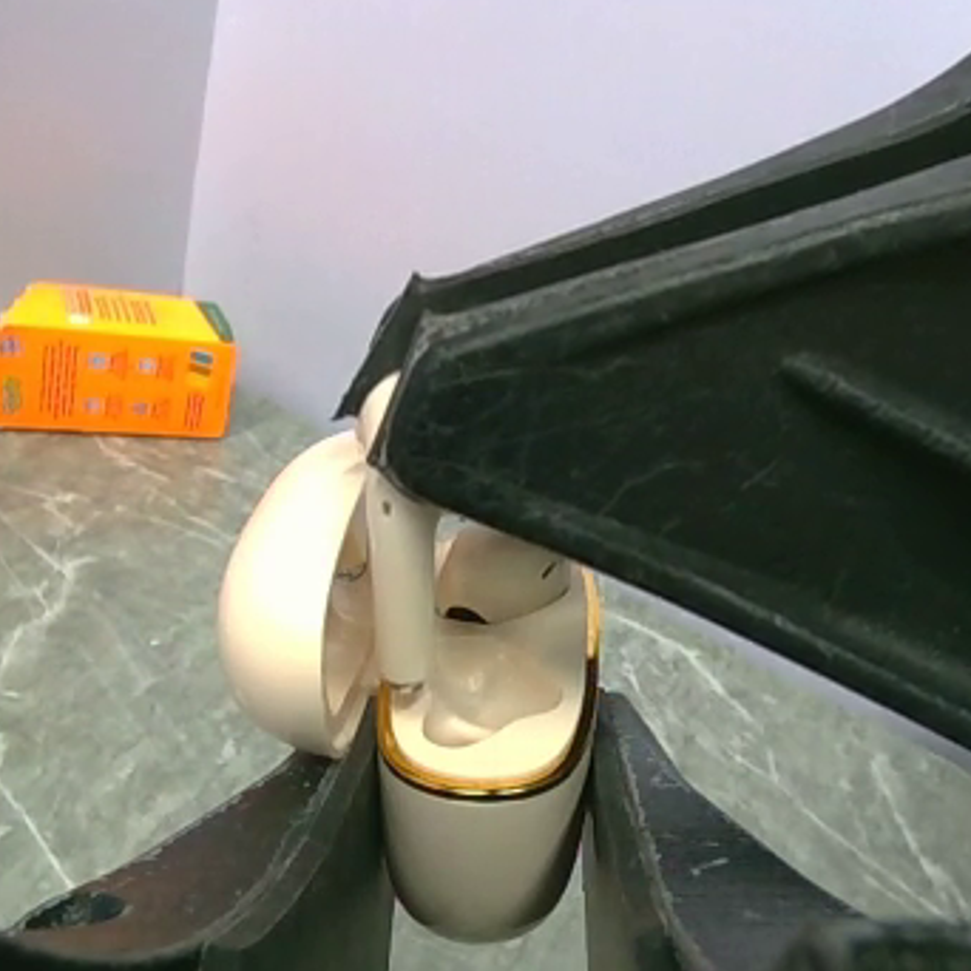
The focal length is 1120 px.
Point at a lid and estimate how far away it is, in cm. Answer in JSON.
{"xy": [299, 572], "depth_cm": 10.8}
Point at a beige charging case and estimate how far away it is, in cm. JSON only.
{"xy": [486, 745], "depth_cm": 11.3}
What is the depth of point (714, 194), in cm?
11.5
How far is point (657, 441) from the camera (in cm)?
9.8
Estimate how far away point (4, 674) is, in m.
0.520
